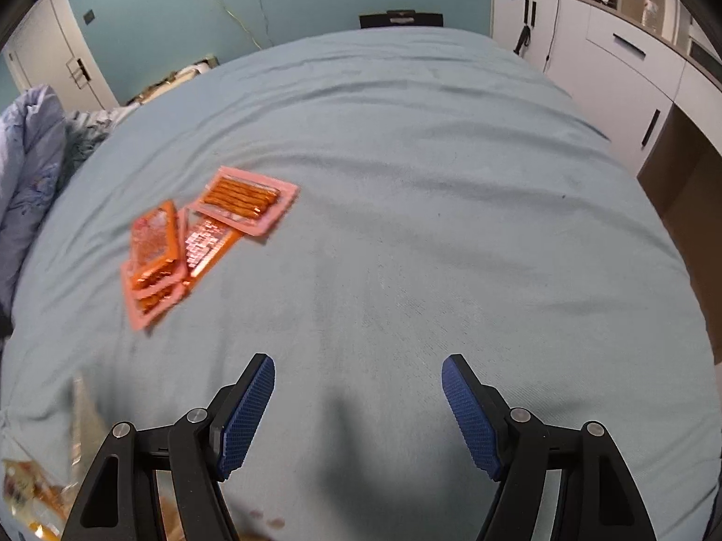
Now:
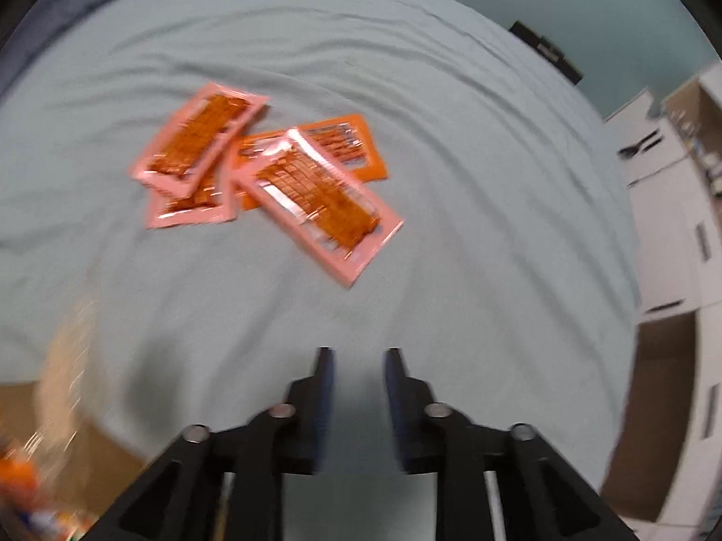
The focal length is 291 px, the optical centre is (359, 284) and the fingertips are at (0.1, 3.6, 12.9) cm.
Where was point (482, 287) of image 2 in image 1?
[389, 226]
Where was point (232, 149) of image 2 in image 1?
[171, 247]
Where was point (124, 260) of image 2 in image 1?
[129, 369]
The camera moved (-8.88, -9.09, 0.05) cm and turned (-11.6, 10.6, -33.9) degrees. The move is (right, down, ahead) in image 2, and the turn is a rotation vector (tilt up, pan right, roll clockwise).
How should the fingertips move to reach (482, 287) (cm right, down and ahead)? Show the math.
Same point in image 1: (389, 226)
Lens distortion: small
Without the rotation = (389, 226) rotated by (11.6, -10.6, 33.9) degrees = (384, 179)
Shift in y = 179 - 287 = -108 px
Pixels from centre = 179 - 284 = -105 px
Depth = (focal length * move down - pixels from centre * move ahead) / shift = (291 * (-9.09) - (-105) * 0.05) / (-108) = (-2645.19 - (-5.25)) / (-108) = -2639.94 / (-108) = 24.4 cm
Right of the camera ~ 11.1 cm
Down from the camera ~ 0.2 cm
Offset = (right, down, depth) - fingertips = (11.1, 0.2, 24.4) - (0.1, 3.6, 12.9) = (11.0, -3.4, 11.5) cm
Between the fingers? no
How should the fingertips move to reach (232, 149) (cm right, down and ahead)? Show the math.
Same point in image 1: (171, 247)
Lens distortion: too large to triangulate
Depth ~ 20.2 cm
Right of the camera ~ -10.4 cm
Down from the camera ~ -11.1 cm
Offset = (right, down, depth) - fingertips = (-10.4, -11.1, 20.2) - (0.1, 3.6, 12.9) = (-10.5, -14.7, 7.3) cm
Between the fingers? no
